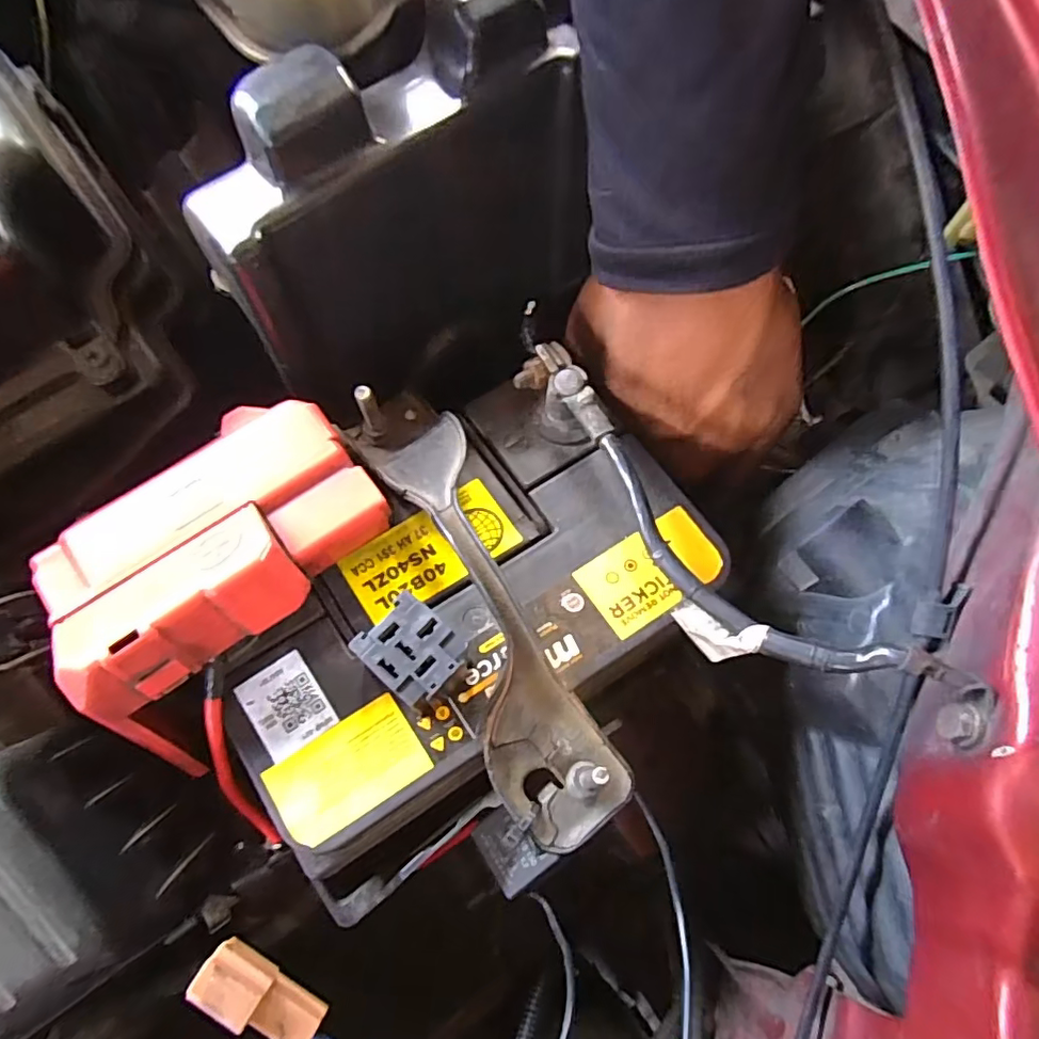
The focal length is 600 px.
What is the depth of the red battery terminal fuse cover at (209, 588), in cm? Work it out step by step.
Edges: (316, 405), (83, 717)
Real size: about 13.3 cm
Apparent size = sqrt((316 - 83)^2 + (717 - 405)^2) = 389 px
Depth = focal length * real size / apparent size = 600 * 13.3 / 389 = 20.5 cm
